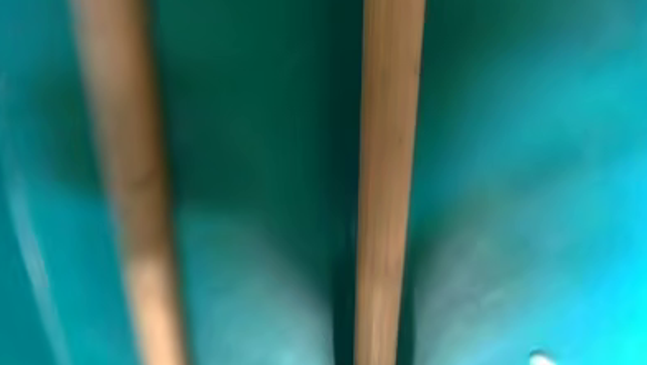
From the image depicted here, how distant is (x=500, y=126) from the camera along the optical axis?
2.73 inches

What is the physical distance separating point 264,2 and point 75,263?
0.051 m

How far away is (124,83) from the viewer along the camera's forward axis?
0.073m

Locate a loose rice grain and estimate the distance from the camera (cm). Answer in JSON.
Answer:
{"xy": [542, 364], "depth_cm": 9.0}

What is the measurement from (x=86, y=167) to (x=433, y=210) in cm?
4.9

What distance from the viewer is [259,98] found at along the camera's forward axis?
0.237ft

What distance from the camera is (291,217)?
80 mm

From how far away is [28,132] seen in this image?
0.251 feet

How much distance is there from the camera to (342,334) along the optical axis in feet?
0.298

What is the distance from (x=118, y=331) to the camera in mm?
95

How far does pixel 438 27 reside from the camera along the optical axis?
0.064 m

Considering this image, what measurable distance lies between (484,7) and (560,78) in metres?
0.013

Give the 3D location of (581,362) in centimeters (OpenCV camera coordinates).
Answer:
(4.5, 3.2, 8.9)

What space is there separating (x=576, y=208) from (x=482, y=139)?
1.8 centimetres

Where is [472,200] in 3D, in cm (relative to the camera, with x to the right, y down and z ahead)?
(2.1, 0.3, 7.5)
